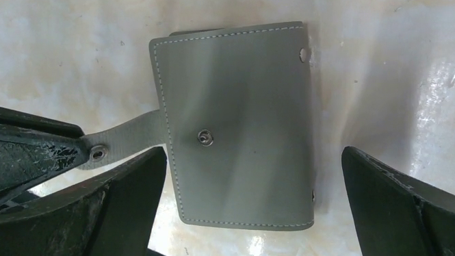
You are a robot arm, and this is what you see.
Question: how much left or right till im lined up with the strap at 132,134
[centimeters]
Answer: About 6 cm left.

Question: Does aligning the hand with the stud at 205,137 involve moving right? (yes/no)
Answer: No

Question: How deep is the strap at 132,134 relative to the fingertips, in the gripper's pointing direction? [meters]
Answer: Roughly 0.01 m.

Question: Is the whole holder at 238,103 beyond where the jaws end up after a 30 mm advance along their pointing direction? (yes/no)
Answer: No

